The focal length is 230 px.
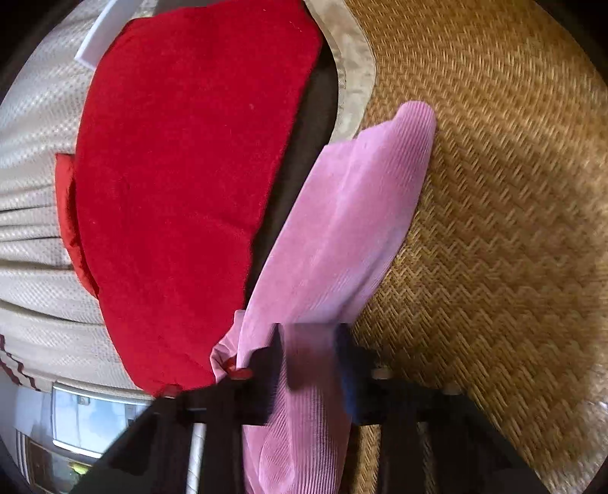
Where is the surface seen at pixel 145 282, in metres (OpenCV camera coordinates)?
(-0.277, 0.028, 0.328)

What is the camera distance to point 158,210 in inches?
9.62

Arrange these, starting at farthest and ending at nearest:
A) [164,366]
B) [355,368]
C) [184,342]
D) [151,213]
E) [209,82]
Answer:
[164,366] → [184,342] → [151,213] → [209,82] → [355,368]

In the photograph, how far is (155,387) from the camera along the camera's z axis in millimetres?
663

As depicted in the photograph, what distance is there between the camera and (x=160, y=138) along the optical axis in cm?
19.3

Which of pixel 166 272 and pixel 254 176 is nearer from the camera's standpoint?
pixel 254 176

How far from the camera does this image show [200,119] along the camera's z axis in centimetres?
17.9

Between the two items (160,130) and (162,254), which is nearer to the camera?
(160,130)

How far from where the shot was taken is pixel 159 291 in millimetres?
327

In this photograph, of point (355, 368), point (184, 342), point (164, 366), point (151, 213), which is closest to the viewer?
point (355, 368)

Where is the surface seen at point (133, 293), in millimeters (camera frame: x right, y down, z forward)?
(-345, 53, 366)

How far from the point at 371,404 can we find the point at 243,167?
20.9 centimetres

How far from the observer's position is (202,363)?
0.418 meters

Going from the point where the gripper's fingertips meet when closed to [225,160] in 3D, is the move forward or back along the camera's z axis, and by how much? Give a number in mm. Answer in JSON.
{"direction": "forward", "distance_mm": 70}

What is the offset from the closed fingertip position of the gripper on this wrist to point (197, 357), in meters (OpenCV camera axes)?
(-0.227, 0.150, 0.282)

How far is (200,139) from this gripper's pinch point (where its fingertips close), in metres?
0.205

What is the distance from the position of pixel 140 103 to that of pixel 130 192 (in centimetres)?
12.2

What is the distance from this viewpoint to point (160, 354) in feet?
1.561

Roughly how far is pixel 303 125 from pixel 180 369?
0.577 meters

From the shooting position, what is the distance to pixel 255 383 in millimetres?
82

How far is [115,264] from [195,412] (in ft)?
1.401

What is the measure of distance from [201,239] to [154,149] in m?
0.127

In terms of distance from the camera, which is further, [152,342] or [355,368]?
[152,342]

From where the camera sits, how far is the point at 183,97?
168mm

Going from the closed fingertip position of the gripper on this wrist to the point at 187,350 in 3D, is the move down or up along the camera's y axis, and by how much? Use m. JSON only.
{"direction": "down", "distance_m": 0.134}

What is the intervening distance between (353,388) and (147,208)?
308 mm

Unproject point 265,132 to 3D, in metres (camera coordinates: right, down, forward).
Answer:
(-0.037, -0.119, 0.181)
